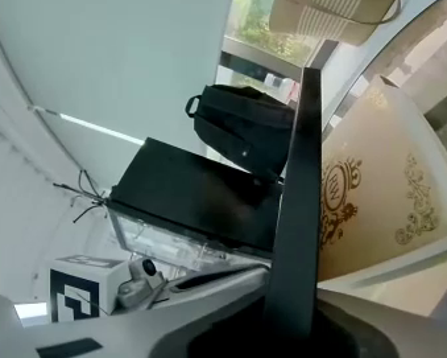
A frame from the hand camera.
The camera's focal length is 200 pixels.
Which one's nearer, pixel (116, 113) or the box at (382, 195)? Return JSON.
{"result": "box at (382, 195)"}
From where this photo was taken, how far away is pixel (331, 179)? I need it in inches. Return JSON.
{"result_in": 5.7}
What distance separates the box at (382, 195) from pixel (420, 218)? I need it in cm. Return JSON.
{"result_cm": 4.0}
